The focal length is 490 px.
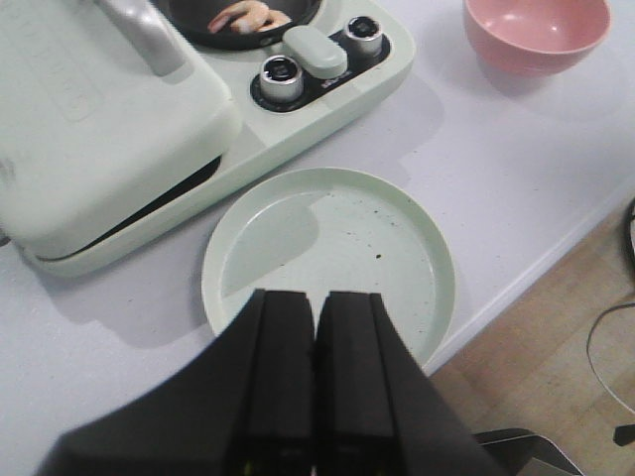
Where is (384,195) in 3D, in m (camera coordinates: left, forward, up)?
(-0.055, 0.402, 0.017)

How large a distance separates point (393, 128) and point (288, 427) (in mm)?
405

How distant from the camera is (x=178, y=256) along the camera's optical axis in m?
0.382

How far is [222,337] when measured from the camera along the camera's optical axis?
0.091 metres

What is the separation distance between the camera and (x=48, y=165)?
0.298 metres

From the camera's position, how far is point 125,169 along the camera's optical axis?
11.74 inches

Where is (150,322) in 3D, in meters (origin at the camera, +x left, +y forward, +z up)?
(0.122, 0.355, -0.078)

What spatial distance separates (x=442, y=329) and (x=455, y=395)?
825mm

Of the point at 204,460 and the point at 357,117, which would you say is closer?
the point at 204,460

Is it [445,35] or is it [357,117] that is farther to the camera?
[445,35]

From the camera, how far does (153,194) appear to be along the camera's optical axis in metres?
0.317

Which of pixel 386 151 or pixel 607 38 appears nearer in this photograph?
pixel 386 151

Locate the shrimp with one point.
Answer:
[249,15]

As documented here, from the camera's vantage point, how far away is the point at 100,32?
0.338 meters

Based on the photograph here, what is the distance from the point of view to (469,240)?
395 mm

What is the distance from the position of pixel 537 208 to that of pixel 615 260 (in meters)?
1.010

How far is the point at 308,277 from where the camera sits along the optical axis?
37.2 cm

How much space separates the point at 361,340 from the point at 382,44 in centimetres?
37.5

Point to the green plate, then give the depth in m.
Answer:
(327, 249), 0.384 m
